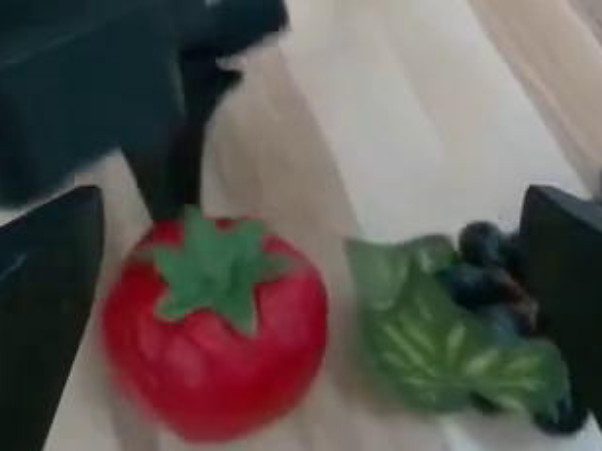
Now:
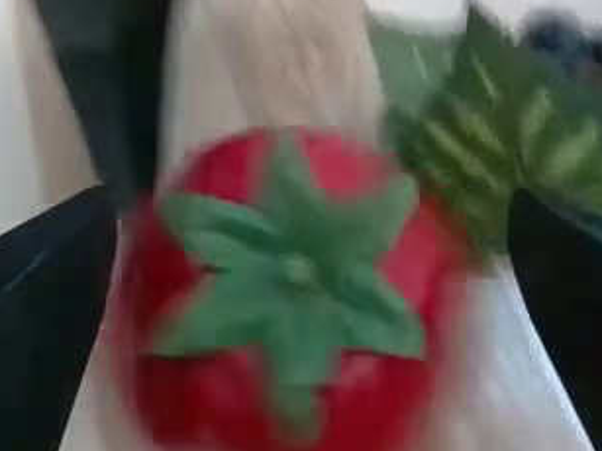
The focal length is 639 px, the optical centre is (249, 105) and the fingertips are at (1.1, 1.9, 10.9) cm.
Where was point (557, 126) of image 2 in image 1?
[471, 345]
